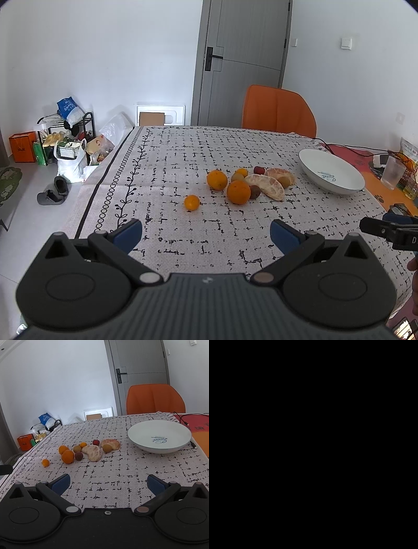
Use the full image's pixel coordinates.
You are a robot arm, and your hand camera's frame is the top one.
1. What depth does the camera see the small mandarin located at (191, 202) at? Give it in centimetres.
31.1 centimetres
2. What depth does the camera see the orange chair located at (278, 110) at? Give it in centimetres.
97.6 centimetres
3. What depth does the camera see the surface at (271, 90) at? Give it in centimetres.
94.9 centimetres
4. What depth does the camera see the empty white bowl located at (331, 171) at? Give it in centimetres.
48.4 centimetres
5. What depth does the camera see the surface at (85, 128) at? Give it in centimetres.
155.7 centimetres
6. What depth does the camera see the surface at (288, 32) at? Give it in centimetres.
146.6 centimetres
